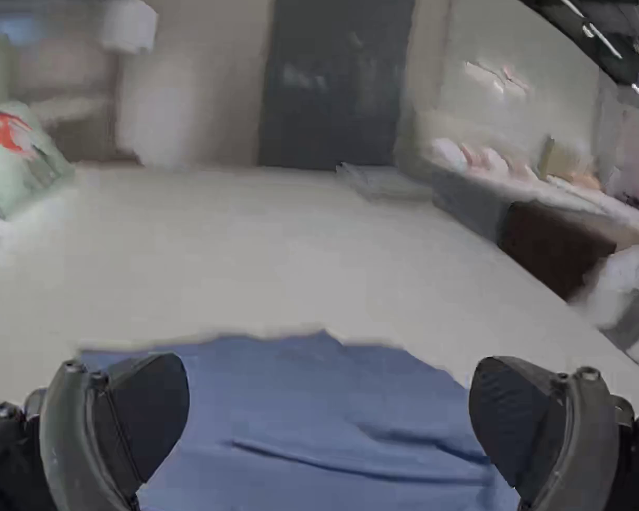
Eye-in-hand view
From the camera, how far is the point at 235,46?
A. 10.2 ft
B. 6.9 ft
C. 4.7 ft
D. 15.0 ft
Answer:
B.
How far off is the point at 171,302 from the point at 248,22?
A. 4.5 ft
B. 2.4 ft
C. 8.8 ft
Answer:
C.
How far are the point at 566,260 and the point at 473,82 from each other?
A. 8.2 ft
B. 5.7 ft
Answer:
A.
